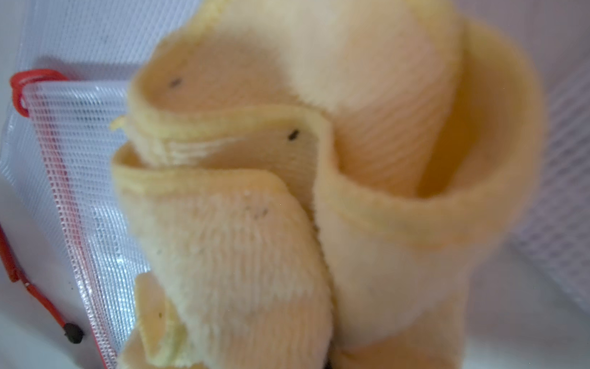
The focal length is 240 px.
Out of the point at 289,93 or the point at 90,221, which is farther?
the point at 90,221

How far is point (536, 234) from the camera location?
64 millimetres

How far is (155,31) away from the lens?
0.329 feet

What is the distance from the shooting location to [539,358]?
0.071 meters

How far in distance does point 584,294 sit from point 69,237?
264mm

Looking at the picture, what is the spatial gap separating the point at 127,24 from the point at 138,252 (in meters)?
0.110

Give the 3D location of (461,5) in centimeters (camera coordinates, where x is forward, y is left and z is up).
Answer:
(5.8, -4.2, 4.2)

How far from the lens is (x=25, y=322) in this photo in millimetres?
306

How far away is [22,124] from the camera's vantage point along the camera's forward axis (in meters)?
0.168

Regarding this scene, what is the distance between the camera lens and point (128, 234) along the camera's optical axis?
0.478 feet

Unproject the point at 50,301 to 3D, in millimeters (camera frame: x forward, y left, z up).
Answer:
(246, 235, -106)

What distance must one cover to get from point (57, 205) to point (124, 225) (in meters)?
0.072

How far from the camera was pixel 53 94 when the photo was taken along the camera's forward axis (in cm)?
13.9

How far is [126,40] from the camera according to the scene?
0.356ft

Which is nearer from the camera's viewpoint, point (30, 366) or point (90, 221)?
point (90, 221)

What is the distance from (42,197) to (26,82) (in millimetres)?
82

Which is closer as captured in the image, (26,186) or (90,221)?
(90,221)

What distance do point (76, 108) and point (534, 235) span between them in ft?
0.659

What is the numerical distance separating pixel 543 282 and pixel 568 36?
6.0 centimetres

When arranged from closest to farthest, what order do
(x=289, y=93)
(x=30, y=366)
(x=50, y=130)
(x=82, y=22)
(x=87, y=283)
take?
1. (x=289, y=93)
2. (x=82, y=22)
3. (x=50, y=130)
4. (x=87, y=283)
5. (x=30, y=366)

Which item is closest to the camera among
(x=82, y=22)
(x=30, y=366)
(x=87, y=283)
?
(x=82, y=22)

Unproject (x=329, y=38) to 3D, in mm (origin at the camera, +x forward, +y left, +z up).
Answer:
(52, -8, 30)

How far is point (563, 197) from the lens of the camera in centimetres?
5.9
